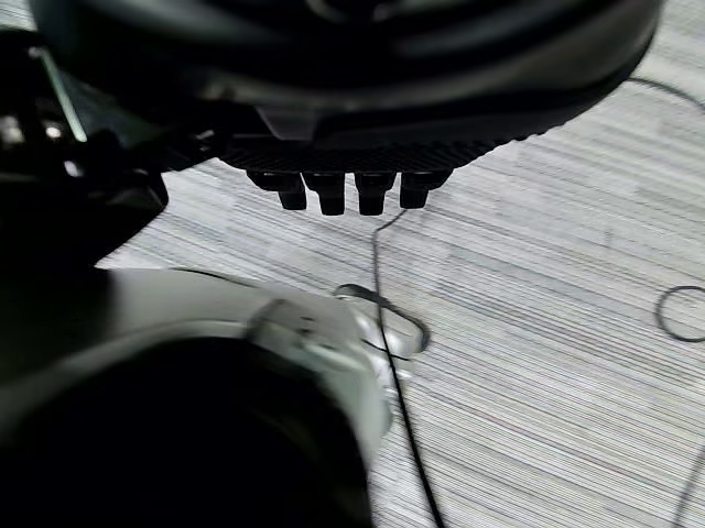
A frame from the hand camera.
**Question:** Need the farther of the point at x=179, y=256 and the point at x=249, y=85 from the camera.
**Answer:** the point at x=179, y=256

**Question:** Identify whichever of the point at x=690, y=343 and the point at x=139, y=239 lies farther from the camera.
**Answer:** the point at x=139, y=239

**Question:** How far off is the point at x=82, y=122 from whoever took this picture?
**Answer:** around 55mm

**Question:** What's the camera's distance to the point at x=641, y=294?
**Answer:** around 552mm

